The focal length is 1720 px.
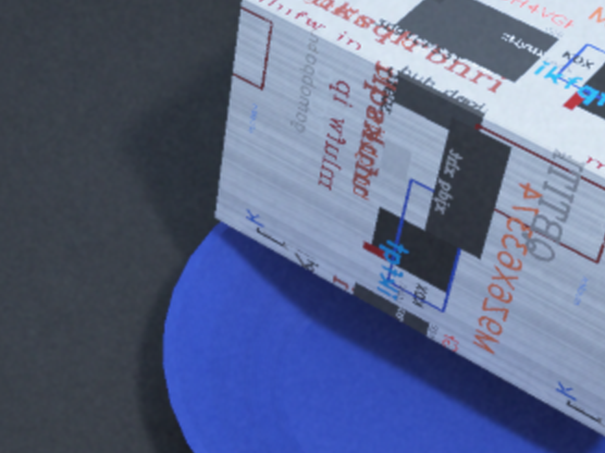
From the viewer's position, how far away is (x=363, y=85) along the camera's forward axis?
40.6 cm

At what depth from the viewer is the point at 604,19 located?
1.387 ft

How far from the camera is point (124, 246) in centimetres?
49.8

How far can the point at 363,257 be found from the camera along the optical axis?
0.438m

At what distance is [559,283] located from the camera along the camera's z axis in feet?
1.329

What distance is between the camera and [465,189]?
15.98 inches

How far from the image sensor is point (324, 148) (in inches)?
16.73

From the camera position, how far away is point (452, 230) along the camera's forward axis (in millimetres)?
415

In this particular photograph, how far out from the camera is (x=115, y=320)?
479 millimetres
